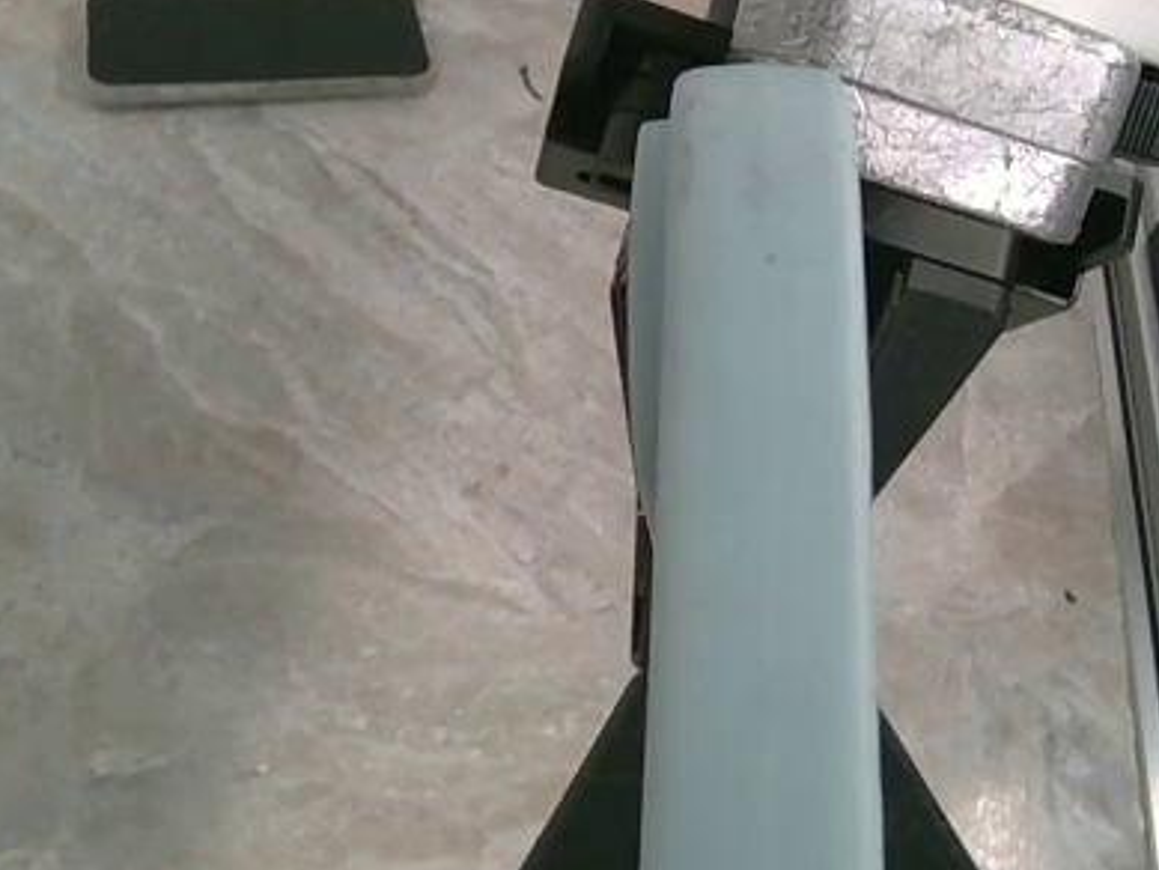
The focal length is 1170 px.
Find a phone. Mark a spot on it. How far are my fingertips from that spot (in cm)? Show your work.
Where the fingertips would meet: at (746, 732), depth ≈ 9.6 cm
Phone: at (159, 43), depth ≈ 51.4 cm
Ahead = object depth − fingertip depth = 51.4 − 9.6 = 41.8 cm
Right of the fingertips ≈ -25.4 cm
Down from the fingertips ≈ -16.0 cm
Straight-line distance = √(ahead² + right² + down²) = √(41.8² + (-25.4)² + (-16.0)²) = 51.5 cm
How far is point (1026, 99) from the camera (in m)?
0.128
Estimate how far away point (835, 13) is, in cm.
12.6
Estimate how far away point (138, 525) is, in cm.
38.5
